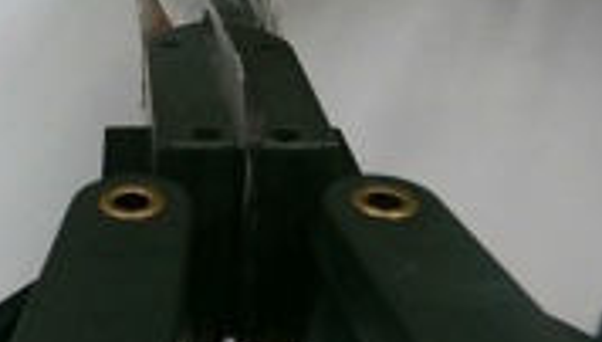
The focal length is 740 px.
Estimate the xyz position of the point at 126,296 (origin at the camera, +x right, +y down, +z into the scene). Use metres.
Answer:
(-0.015, 0.011, 0.064)

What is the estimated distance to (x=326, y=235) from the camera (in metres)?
0.08

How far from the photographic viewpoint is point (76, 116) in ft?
1.07

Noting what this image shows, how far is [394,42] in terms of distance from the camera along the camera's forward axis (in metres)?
0.37

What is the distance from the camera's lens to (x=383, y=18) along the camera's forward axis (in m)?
0.38

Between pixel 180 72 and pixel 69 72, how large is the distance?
0.26m

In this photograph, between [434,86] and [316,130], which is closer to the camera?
[316,130]

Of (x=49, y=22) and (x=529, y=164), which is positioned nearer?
(x=529, y=164)

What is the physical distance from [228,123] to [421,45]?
293 millimetres

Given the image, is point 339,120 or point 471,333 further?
point 339,120

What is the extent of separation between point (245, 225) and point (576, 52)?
1.056 ft

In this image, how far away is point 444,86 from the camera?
354 mm

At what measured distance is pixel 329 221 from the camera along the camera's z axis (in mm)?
79

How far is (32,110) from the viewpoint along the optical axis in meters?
0.33

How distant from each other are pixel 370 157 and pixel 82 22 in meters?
0.16

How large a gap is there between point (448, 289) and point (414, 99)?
11.18 inches

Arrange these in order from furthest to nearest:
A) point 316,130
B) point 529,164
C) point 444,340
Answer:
point 529,164 → point 316,130 → point 444,340

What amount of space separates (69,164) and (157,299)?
259 millimetres

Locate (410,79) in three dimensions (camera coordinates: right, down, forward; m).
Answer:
(0.049, -0.043, 0.355)

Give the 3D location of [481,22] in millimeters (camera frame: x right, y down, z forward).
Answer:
(88, -75, 385)

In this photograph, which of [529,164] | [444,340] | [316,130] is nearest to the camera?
[444,340]

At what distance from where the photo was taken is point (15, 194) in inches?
11.65

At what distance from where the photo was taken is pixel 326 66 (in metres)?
0.36
